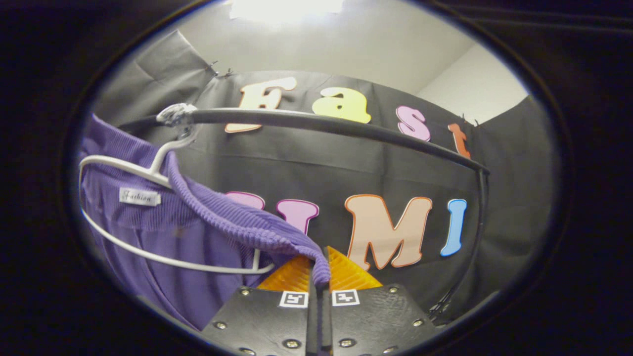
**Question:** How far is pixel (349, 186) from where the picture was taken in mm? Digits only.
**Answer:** 460

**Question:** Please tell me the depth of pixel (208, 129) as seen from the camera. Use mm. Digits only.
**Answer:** 487

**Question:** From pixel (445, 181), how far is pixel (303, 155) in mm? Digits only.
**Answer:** 600

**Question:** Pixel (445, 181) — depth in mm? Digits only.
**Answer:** 513

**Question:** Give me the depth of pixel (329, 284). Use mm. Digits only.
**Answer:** 79

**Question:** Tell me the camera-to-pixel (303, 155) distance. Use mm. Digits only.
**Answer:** 480

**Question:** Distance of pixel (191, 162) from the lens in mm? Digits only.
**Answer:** 457

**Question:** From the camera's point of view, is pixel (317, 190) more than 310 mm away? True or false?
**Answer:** true

